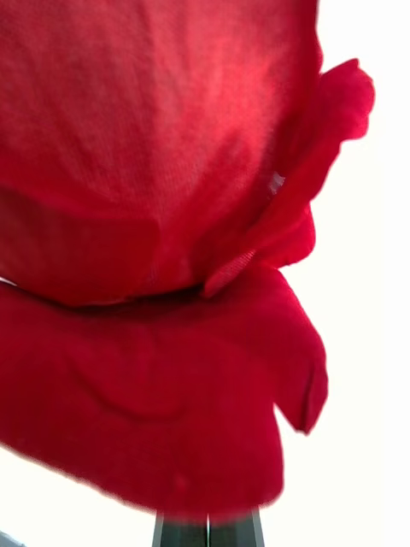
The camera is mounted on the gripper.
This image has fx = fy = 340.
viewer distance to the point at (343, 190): 15.5cm
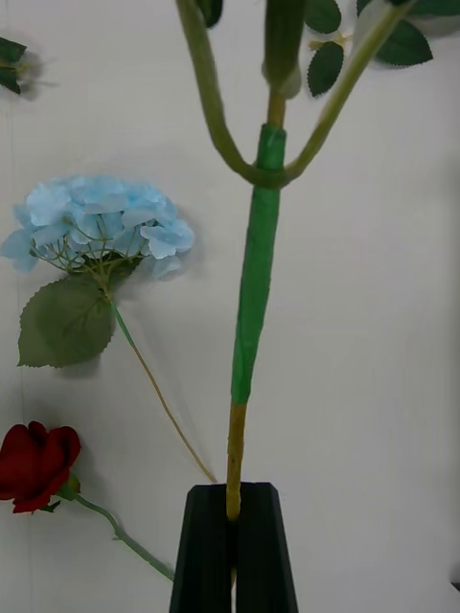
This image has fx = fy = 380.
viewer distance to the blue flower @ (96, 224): 30.9cm
